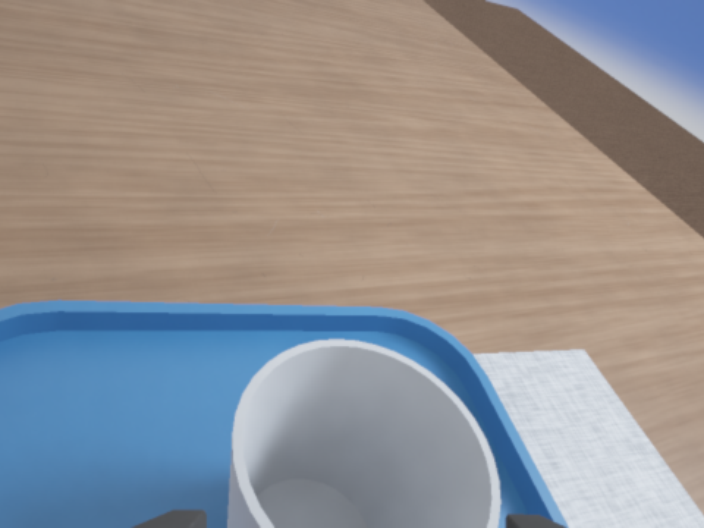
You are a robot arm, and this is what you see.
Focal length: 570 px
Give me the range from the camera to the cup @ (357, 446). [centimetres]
Approximately 23.1 cm.
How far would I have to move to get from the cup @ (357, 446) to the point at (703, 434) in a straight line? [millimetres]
Approximately 262 mm.
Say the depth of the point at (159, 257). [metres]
Approximately 0.319 m.
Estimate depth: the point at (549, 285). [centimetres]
Approximately 43.6 cm.
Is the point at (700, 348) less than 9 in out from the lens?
No.
